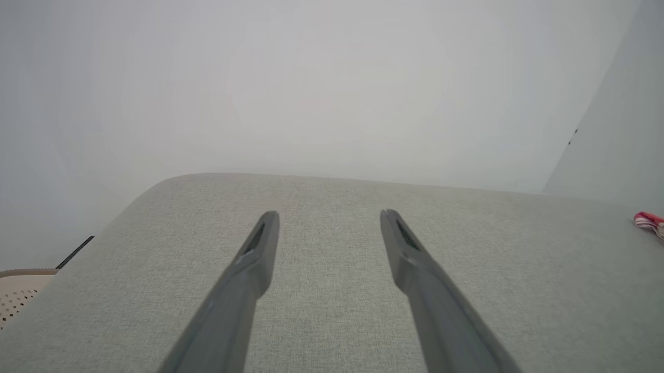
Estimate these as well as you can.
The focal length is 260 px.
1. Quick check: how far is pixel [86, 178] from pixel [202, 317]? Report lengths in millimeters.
847 mm
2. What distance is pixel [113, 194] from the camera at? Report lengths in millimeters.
675 mm
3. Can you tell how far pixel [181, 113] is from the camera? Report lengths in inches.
23.2 in
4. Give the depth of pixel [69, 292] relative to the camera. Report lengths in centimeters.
24.9 cm
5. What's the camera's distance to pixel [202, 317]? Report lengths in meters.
0.063 m
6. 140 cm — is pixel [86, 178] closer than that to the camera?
Yep
